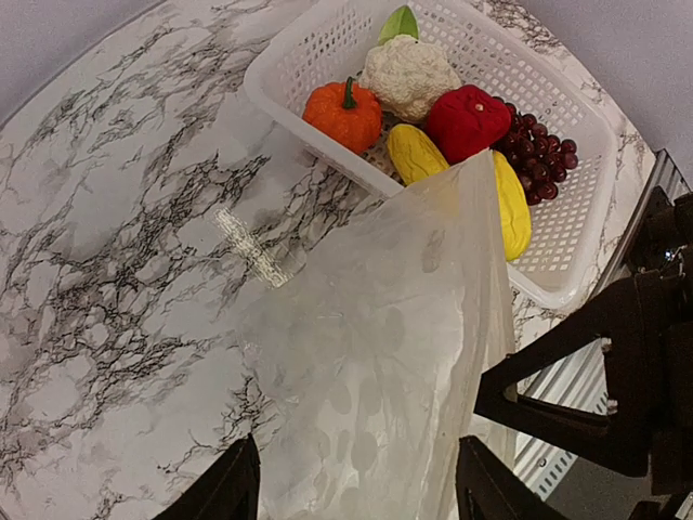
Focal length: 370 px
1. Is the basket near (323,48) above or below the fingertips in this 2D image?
above
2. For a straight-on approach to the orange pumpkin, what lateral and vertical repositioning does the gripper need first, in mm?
left 10, up 86
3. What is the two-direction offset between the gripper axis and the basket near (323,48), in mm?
left 33, up 154
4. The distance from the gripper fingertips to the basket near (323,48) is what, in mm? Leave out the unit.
364
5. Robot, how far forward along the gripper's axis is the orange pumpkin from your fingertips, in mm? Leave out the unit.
293
